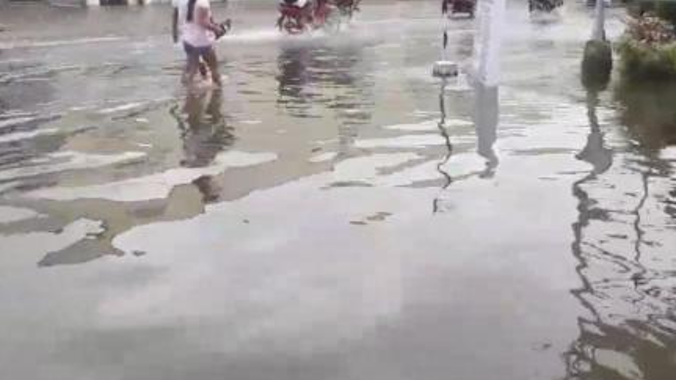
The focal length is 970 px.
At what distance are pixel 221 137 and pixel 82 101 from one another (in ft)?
9.94

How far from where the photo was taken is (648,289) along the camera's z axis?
511cm

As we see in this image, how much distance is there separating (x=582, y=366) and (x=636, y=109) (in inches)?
291

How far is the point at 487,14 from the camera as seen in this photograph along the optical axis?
472 inches

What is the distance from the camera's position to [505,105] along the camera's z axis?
11.1 metres

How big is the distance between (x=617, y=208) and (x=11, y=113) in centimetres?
685

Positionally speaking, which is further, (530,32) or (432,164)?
(530,32)

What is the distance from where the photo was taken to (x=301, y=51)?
17.8 meters

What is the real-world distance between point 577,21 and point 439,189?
22079mm

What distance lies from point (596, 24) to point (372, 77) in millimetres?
3572

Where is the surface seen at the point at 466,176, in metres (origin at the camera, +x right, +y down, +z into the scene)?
(1.02, -0.11, 7.63)

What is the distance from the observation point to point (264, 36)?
20759mm

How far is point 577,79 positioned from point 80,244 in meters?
9.31

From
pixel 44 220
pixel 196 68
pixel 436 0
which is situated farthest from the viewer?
pixel 436 0

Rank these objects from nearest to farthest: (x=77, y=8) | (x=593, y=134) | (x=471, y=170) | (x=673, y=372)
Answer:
(x=673, y=372)
(x=471, y=170)
(x=593, y=134)
(x=77, y=8)

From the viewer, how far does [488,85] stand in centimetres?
1248

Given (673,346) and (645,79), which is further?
(645,79)

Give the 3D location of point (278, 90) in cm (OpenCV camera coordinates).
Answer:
(-77, -129, 1251)

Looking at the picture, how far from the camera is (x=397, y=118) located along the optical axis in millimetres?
10358

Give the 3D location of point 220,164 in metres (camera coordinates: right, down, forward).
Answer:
(-0.98, -0.22, 8.16)

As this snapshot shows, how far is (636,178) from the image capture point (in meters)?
7.58

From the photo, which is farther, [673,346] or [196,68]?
[196,68]

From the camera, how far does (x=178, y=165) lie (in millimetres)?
8123
